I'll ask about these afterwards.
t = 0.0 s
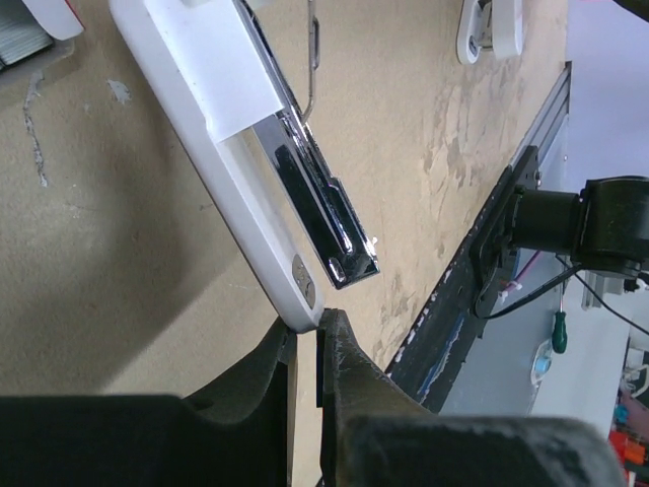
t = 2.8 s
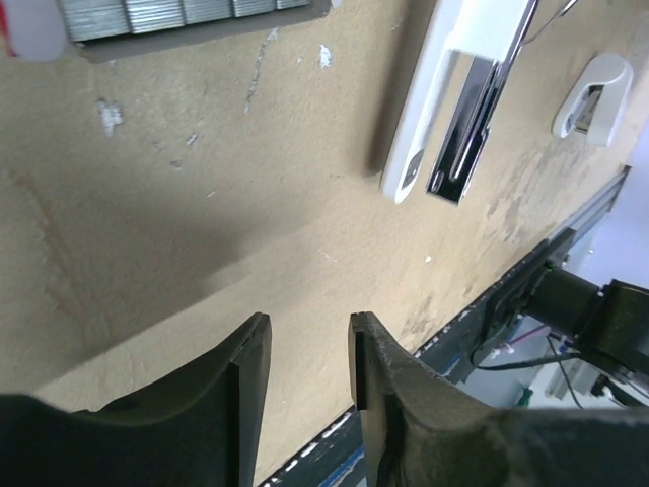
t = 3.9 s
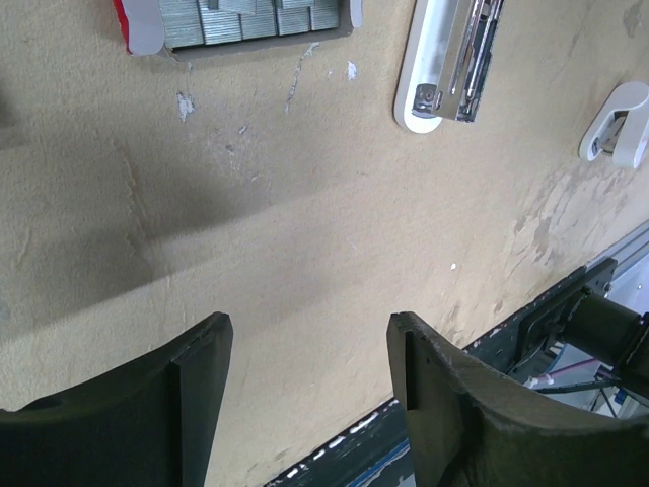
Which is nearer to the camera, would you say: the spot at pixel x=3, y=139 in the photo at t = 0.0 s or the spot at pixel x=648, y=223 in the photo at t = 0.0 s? The spot at pixel x=3, y=139 in the photo at t = 0.0 s.
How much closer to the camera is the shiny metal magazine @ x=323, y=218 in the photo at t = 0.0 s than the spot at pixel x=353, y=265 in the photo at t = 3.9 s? 0.106 m.
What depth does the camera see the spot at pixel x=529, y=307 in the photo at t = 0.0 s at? 0.640 m.
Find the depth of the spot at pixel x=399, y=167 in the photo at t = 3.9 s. 0.220 m.
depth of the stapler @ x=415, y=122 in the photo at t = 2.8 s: 0.166 m.
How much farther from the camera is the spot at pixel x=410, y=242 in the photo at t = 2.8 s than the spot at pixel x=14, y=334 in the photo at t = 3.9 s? 0.107 m.
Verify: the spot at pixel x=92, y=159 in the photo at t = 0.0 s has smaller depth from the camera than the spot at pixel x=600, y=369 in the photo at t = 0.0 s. Yes.
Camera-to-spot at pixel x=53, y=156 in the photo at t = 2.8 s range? 0.102 m.
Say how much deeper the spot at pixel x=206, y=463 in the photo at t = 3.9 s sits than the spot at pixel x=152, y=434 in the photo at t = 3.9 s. 0.035 m.
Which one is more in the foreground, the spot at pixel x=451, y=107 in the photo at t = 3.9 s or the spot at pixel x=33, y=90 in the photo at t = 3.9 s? The spot at pixel x=33, y=90 in the photo at t = 3.9 s.
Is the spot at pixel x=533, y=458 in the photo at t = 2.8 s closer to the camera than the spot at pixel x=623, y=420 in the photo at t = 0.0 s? Yes.
